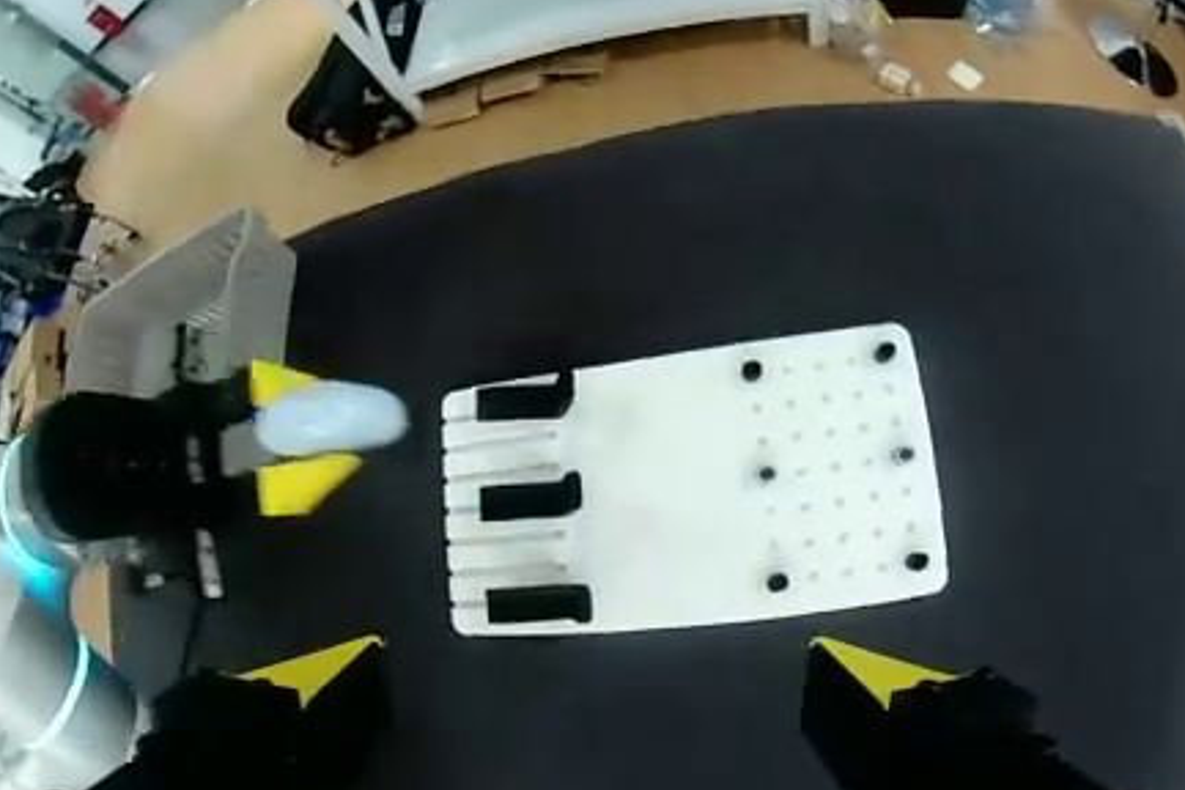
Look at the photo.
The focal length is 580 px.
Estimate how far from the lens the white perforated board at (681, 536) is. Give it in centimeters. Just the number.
32.3

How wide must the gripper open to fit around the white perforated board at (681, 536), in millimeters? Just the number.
156

